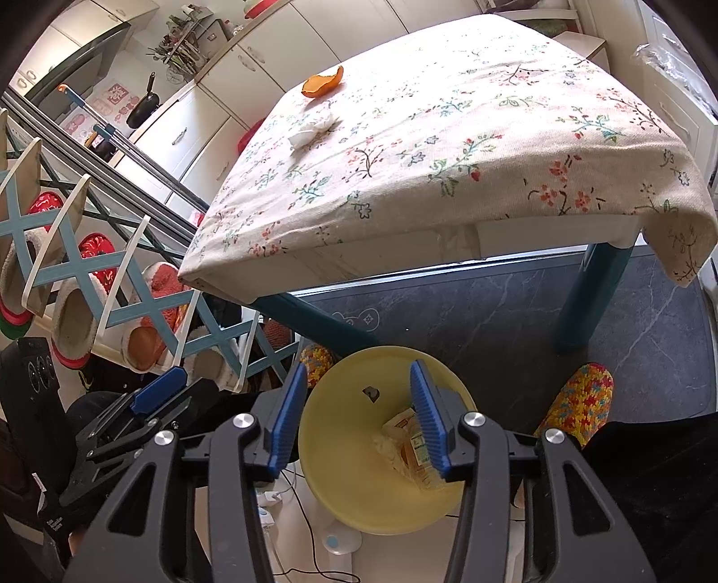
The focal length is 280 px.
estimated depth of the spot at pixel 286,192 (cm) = 21.9
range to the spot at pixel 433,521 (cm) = 19.7
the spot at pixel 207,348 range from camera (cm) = 48.4
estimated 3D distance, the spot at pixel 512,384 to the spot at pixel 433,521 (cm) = 31.2
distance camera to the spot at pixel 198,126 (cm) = 109.8
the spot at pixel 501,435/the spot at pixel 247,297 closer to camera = spot at pixel 501,435
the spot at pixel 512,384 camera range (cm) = 42.5
